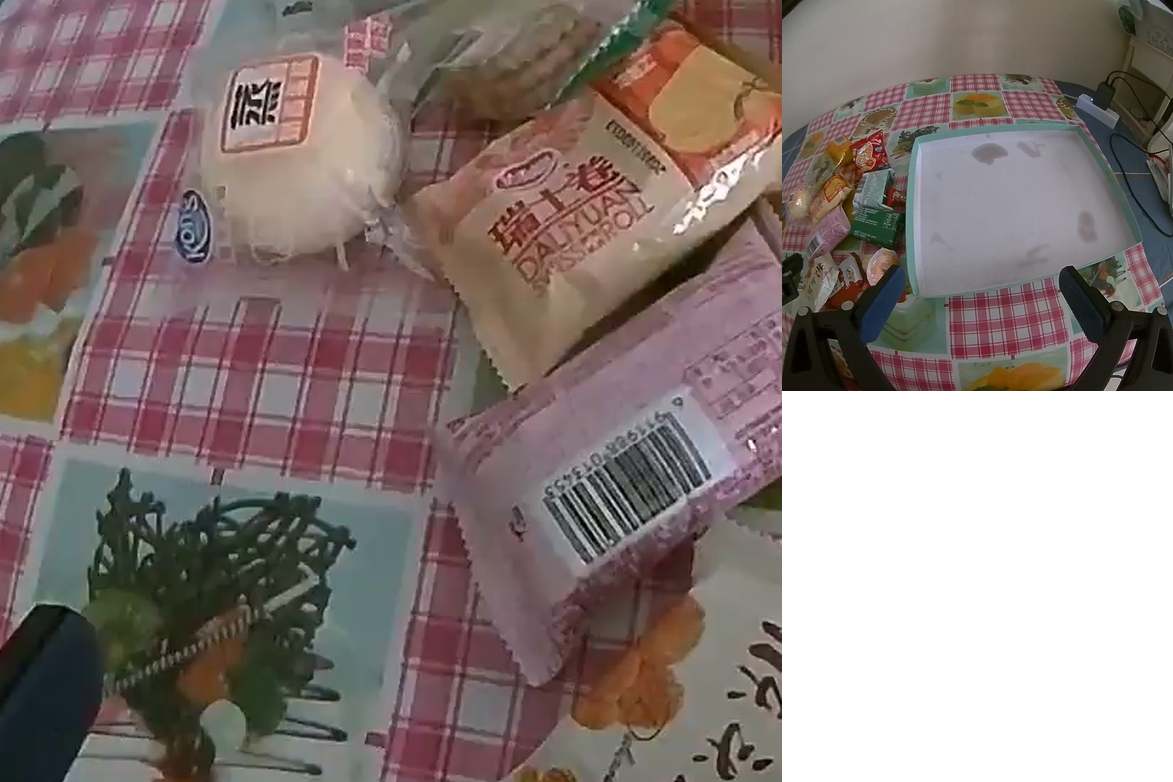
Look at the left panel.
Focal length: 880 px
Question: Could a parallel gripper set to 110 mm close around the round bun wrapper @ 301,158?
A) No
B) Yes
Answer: B

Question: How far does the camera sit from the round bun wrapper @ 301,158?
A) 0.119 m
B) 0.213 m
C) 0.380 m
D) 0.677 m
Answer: B

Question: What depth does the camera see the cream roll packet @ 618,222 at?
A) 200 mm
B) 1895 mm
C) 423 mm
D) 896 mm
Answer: A

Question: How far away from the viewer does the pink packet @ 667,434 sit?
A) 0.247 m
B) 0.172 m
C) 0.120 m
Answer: B

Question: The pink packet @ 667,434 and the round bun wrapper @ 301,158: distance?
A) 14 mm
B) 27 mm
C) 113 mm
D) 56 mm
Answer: C

